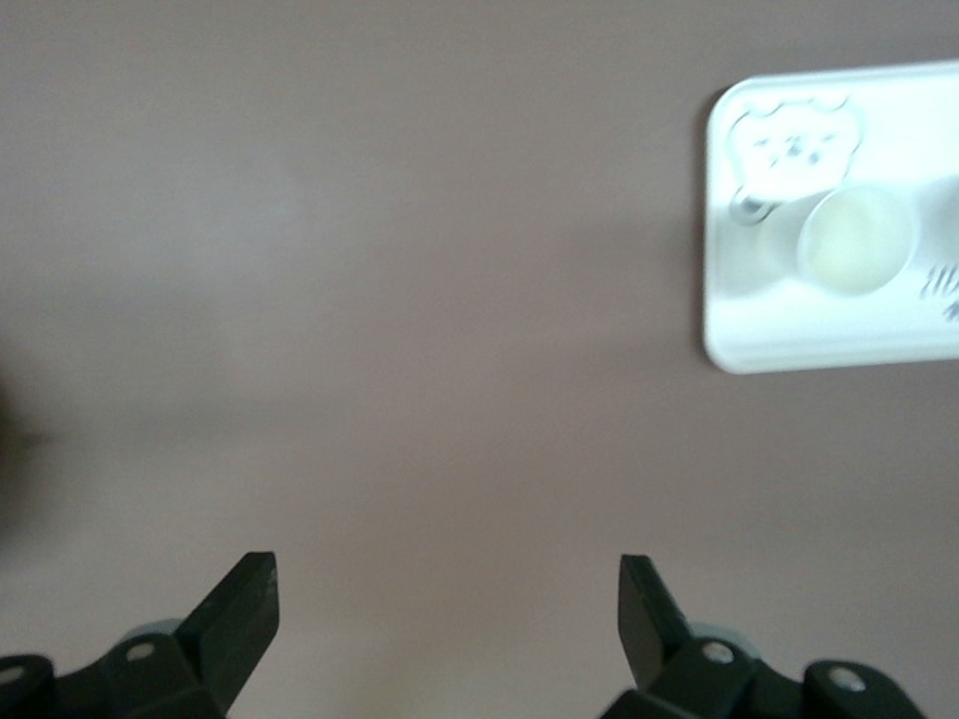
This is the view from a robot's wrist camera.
left or right of the jaws: the cup
Format: JSON
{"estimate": "right"}
left or right of the jaws: the tray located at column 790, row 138
Format: JSON
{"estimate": "right"}
What's the gripper-frame vertical offset between the gripper's line and the tray? Report lengths in cm. Format: JSON Count down as positive.
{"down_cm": -21.1}
in the cam frame, jaws up or down toward the cup
Format: JSON
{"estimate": "up"}
Tool tip moves 46 centimetres along its heading. Still short of the cup afterwards? Format: JSON
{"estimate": false}
